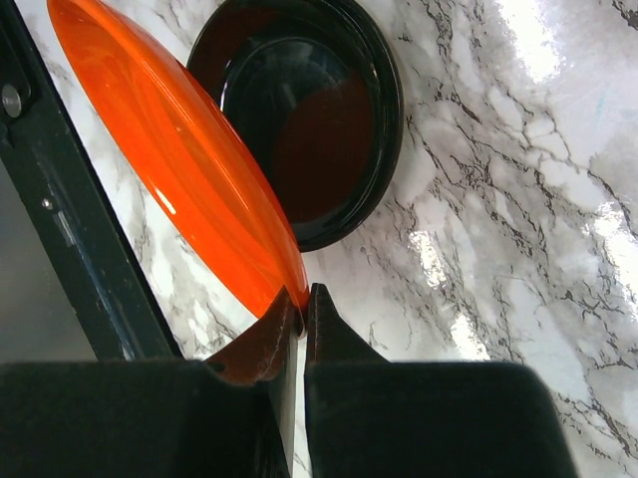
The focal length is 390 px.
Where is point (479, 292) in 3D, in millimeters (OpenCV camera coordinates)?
(89, 29, 219)

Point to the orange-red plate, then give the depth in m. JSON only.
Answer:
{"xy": [179, 149], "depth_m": 0.170}

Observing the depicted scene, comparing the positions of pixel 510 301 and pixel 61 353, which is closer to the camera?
pixel 510 301

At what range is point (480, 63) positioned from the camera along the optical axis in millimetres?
190

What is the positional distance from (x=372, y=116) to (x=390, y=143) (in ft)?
0.057

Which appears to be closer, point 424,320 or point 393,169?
point 393,169

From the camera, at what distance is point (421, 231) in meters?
0.226

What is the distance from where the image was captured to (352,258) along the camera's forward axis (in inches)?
9.88

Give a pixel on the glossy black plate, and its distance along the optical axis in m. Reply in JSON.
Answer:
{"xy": [309, 109], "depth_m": 0.228}

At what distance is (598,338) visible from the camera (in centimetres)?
19.6

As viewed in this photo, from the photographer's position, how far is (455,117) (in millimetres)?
201

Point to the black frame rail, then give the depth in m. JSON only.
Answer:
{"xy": [71, 239], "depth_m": 0.391}

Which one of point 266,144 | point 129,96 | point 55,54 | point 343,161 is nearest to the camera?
point 129,96

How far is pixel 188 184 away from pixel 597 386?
0.758 ft

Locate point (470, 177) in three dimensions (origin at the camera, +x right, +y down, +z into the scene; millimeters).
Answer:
(78, -33, 206)

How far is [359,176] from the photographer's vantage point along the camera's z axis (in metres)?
0.206

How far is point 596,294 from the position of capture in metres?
0.192

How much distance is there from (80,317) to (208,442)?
0.463 meters

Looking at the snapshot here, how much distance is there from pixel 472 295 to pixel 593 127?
4.00 inches

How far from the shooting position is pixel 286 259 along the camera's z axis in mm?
112
